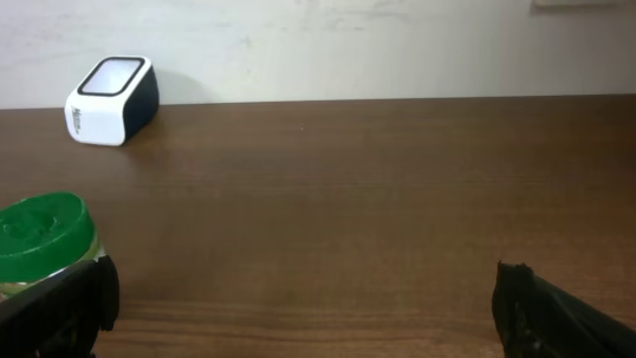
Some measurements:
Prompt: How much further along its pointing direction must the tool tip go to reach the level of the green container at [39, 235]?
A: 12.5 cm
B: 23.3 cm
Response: A: 12.5 cm

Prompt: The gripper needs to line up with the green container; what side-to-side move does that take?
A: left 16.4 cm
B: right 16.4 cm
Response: A: left 16.4 cm

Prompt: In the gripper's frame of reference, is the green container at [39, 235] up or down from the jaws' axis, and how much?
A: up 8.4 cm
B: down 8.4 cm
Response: B: down 8.4 cm

